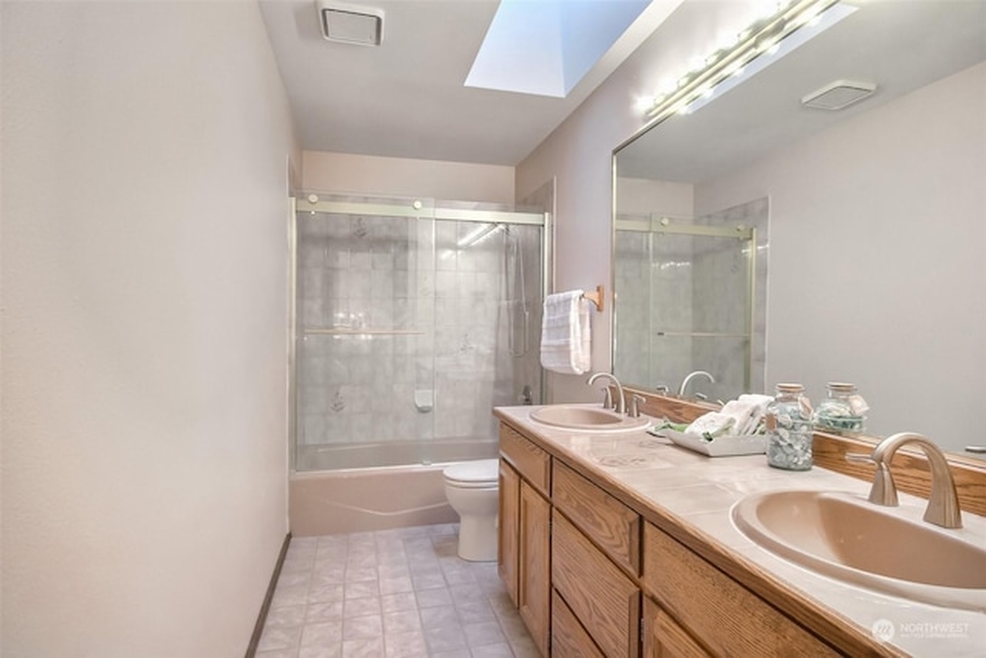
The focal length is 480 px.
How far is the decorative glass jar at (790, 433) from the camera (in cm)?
117.8
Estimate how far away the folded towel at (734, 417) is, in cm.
135.8
